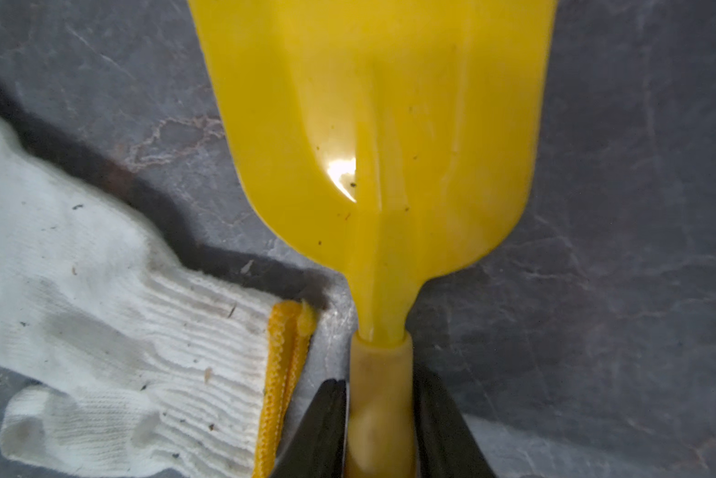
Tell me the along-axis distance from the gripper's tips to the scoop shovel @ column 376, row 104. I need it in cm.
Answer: 1.6
